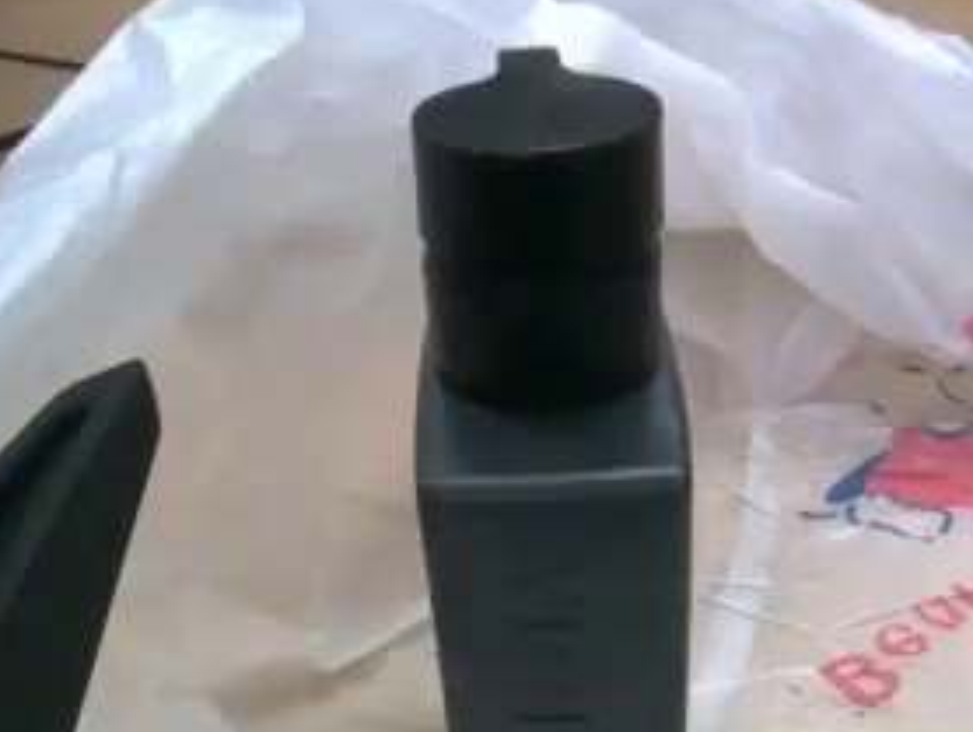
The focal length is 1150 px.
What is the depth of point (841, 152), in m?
0.298
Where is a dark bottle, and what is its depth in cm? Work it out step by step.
Position in the image: (554, 446)
Opposite edges: (417, 467), (687, 464)
Span in pixels = sqrt((687 - 417)^2 + (467 - 464)^2) = 270 px
True span: about 3.3 cm
Distance from the camera = focal length * true span / span in pixels = 1150 * 3.3 / 270 = 14.1 cm
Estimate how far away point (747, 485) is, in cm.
30.6
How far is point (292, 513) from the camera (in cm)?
24.8
